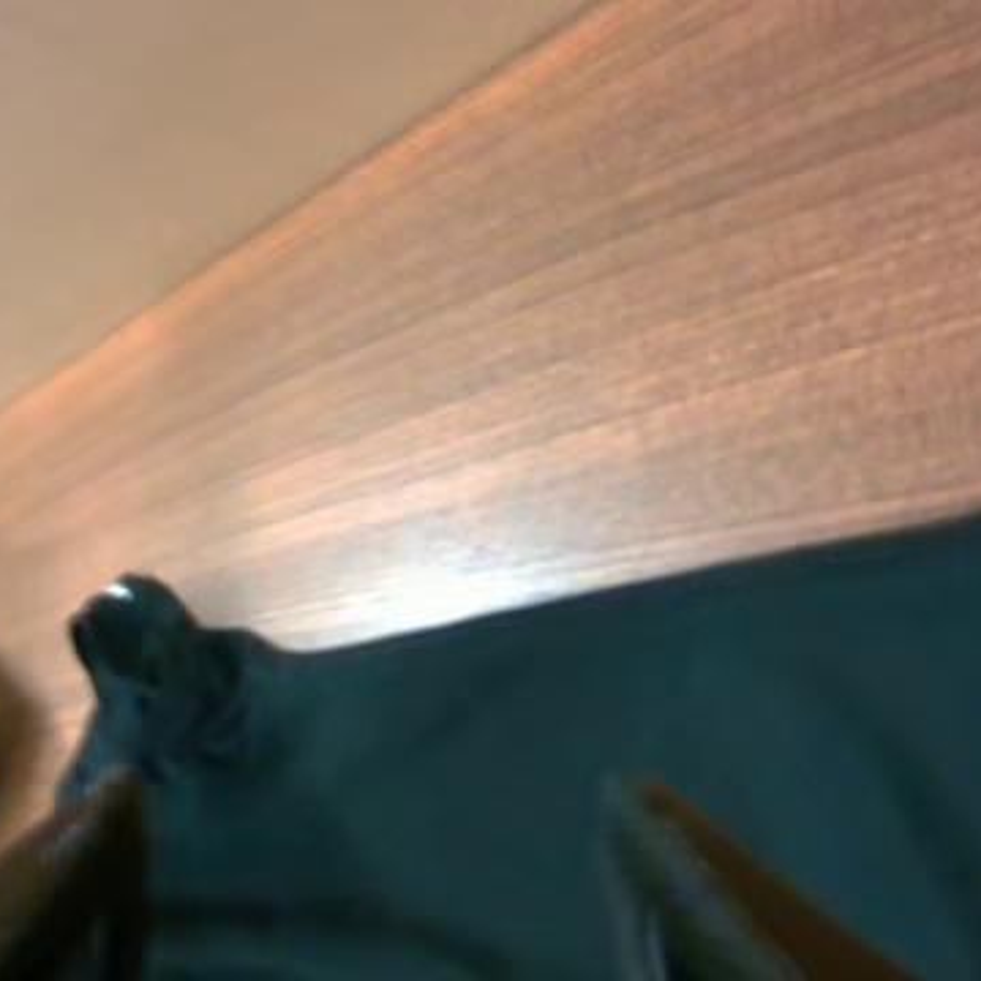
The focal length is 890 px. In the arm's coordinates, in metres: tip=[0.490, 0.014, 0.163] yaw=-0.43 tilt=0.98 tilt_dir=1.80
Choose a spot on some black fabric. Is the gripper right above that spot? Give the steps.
Black fabric: at (957, 707)
Where the gripper would land: (873, 779)
Error right in the image ~ 0.021 m
Error up in the image ~ 0.017 m
Image right, in the arm's axes = (cos(yaw), sin(yaw)) = (cos(-0.43), sin(-0.43)) = (0.909, -0.417)
Image up, in the arm's axes = (-sin(yaw), cos(yaw)) = (0.417, 0.909)
Move = error right * image right + error up * image up = 0.021 * (0.909, -0.417) + 0.017 * (0.417, 0.909) = (0.026, 0.007) m
Goal = tip + move = (0.490, 0.014) + (0.026, 0.007) = (0.516, 0.021) m
Distance to move = sqrt(0.026**2 + 0.007**2) = 0.027 m
Lined up (within 0.02 m)? 0.027 >= 0.02, so no
